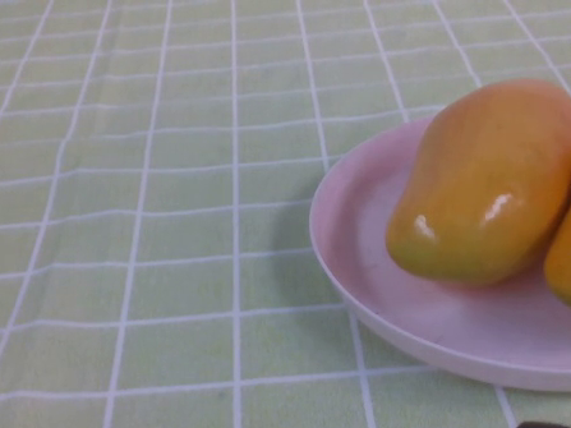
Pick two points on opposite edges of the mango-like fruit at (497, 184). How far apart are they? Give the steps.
True size ≈ 6.3 cm
Edges: (416, 153), (564, 211)
Size in the image = sqrt((564 - 416)^2 + (211 - 153)^2) = 159 px
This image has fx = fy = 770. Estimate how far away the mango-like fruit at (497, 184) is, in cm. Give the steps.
Distance from the camera = focal length * true size / size in the image = 770 * 6.3 / 159 = 30.5 cm
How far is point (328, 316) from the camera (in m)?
0.313
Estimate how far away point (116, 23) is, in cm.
57.3
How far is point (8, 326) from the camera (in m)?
0.324
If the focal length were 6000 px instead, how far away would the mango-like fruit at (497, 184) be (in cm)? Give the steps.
Distance from the camera = focal length * true size / size in the image = 6000 * 6.3 / 159 = 237.7 cm
